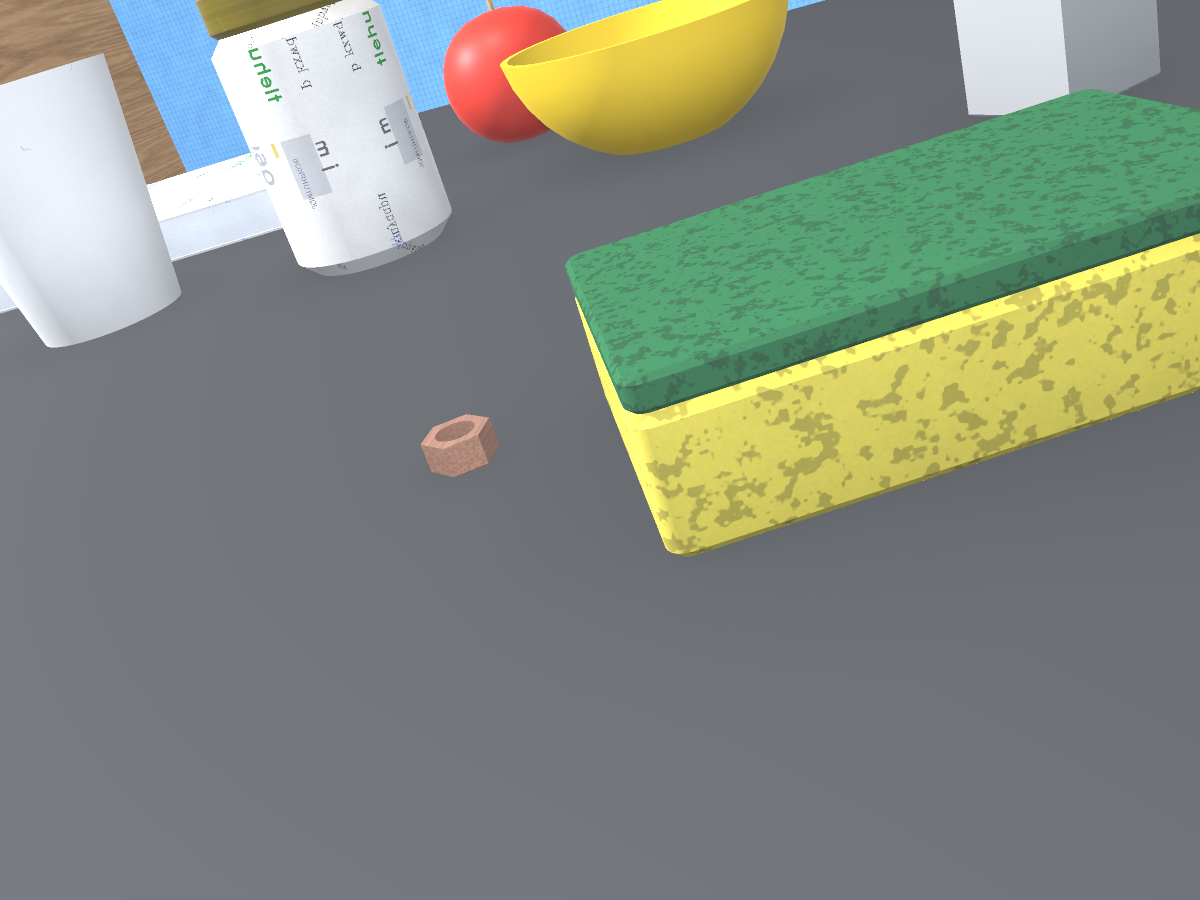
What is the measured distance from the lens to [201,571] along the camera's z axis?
21.3 cm

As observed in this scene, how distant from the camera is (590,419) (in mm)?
224

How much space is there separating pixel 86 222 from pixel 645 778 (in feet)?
1.180

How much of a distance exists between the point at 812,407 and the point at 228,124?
415.1cm

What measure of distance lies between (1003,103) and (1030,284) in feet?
0.668

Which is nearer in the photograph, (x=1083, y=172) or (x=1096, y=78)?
(x=1083, y=172)

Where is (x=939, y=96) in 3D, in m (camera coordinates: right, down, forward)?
(0.118, -0.123, 0.380)

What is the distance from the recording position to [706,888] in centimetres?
11.2

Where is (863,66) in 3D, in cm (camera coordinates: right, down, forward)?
(11.2, -16.3, 46.3)

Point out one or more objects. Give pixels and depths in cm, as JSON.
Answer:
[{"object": "sponge", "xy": [902, 315], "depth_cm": 15.4}, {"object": "nut", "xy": [460, 445], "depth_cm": 21.5}]

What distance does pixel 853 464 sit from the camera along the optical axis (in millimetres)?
163

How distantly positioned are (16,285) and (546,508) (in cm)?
31.2

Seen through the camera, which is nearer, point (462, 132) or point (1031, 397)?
point (1031, 397)

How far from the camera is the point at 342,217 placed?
380 mm

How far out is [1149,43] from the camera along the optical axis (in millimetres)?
320

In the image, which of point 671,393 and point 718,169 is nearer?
point 671,393

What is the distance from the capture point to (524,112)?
20.07 inches

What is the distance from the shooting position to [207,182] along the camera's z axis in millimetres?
592
